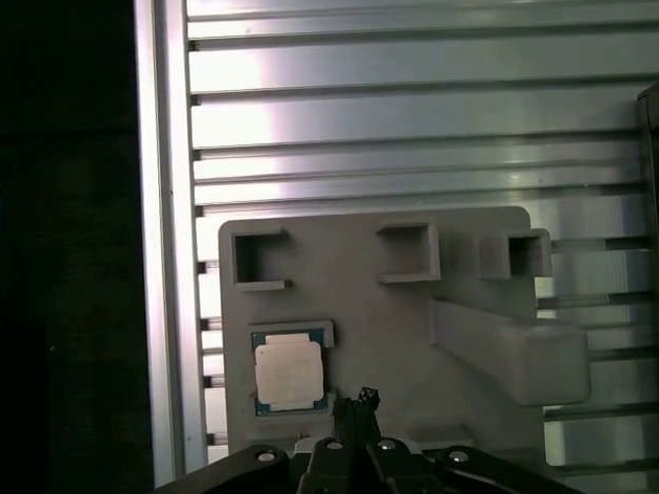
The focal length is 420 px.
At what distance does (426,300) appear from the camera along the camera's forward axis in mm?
286

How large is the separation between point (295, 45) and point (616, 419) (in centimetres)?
35.4

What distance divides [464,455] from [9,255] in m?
1.364

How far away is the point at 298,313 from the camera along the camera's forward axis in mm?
284

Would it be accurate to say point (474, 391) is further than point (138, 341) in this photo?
No

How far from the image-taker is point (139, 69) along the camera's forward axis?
0.965ft

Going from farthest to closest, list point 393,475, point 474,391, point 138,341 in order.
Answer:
point 138,341
point 474,391
point 393,475

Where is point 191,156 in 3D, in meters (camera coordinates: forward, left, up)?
(0.295, 0.098, 0.064)

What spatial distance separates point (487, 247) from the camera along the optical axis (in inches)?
10.67

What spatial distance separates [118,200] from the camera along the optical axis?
3.712 feet

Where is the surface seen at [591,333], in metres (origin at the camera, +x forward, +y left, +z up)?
(0.295, -0.188, -0.062)

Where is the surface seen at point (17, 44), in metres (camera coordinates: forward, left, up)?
(1.144, 0.868, 0.563)

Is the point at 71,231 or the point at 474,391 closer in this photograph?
the point at 474,391

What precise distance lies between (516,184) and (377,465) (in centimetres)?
25.1

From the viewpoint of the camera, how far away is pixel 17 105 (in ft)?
3.727

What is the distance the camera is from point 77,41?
114.4 cm

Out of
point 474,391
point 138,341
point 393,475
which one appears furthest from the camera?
point 138,341

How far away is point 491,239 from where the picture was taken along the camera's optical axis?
0.265 meters

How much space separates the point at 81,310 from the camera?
1.115m

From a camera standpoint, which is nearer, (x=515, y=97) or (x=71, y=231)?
(x=515, y=97)

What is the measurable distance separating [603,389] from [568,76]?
0.747 ft

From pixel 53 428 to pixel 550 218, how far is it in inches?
51.67

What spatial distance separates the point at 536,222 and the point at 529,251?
0.044 meters
